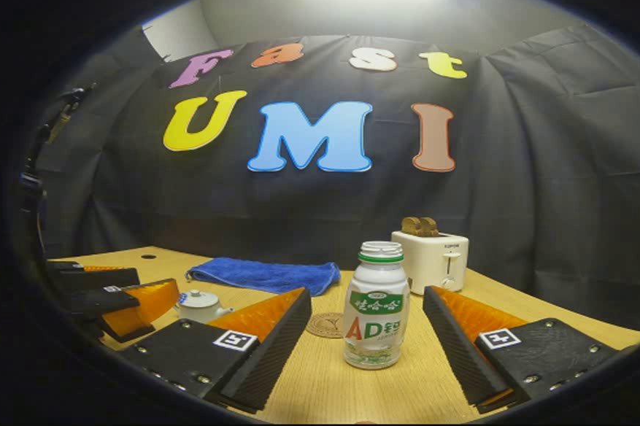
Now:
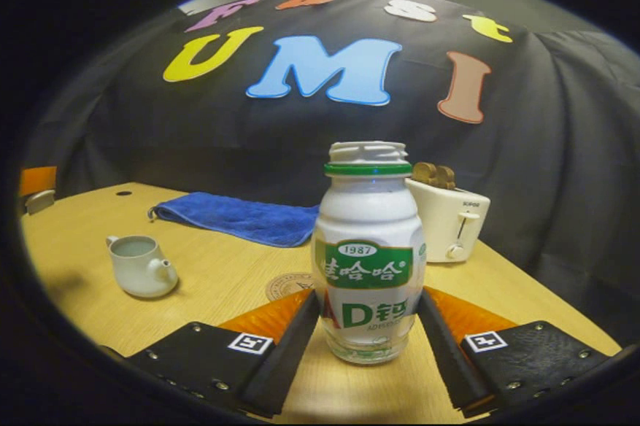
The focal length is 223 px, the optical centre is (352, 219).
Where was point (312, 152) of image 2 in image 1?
[314, 217]
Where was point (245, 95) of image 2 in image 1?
[247, 168]
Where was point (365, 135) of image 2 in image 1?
[357, 199]
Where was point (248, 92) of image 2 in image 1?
[249, 165]
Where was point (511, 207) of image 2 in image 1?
[496, 239]
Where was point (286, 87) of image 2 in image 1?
[282, 160]
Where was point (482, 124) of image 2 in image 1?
[454, 170]
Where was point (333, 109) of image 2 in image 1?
[326, 178]
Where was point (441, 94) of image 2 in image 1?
[414, 150]
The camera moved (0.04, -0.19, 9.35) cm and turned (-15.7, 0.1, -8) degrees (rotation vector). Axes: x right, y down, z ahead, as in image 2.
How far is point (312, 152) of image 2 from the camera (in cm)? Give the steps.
In image 1: (314, 217)
Lens distortion: too large to triangulate
Depth by eye ≈ 49.7 cm
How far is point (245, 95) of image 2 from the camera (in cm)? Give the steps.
In image 1: (247, 168)
Lens distortion: too large to triangulate
Depth by eye ≈ 42.7 cm
